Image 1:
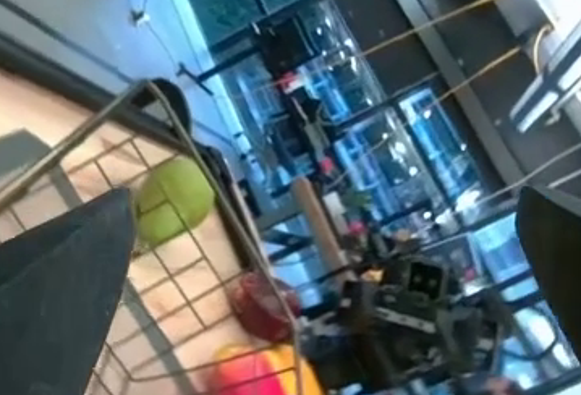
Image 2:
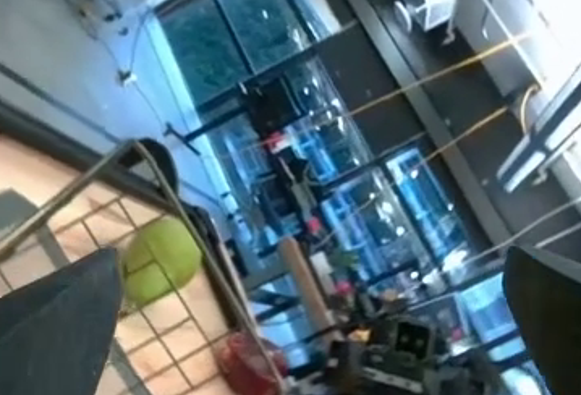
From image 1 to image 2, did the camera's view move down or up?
up

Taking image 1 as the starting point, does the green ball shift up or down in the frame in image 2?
down

